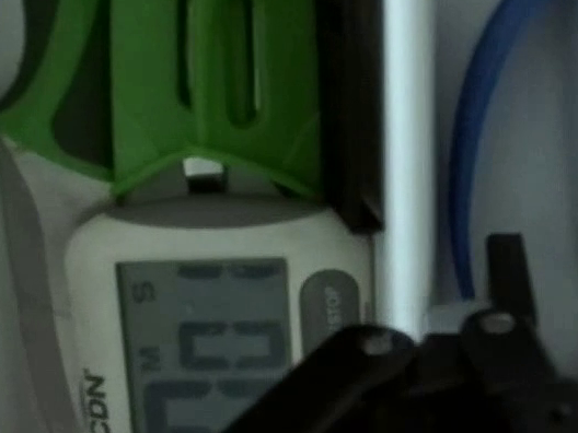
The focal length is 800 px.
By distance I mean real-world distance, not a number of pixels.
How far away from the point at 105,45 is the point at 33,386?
0.259 ft

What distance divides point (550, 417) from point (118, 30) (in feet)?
0.38

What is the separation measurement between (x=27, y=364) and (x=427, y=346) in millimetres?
102

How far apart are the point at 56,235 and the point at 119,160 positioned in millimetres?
24

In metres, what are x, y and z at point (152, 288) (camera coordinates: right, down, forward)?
(-0.027, 0.015, 0.173)

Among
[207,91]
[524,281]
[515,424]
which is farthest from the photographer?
[207,91]

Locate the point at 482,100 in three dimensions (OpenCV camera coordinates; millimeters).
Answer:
(39, -24, 160)

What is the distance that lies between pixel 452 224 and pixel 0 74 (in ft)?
0.32

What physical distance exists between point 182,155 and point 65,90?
0.085ft

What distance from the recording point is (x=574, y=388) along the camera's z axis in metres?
0.10

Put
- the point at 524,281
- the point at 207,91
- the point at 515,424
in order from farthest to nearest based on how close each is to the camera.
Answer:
1. the point at 207,91
2. the point at 524,281
3. the point at 515,424

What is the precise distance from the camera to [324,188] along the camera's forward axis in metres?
0.17

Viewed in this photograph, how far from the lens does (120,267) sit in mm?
172

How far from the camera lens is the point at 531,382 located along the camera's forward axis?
10.0 cm

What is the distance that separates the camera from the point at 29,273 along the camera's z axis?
18.6 cm

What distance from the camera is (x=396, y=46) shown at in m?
0.13

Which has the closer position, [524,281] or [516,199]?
[524,281]

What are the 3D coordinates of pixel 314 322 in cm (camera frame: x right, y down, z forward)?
(0.6, 2.2, 17.0)

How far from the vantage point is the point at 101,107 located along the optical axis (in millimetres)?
171

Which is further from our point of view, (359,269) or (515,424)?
(359,269)

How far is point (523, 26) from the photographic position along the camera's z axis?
0.510 ft

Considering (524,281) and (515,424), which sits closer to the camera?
(515,424)

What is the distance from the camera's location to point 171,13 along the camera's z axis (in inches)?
6.46
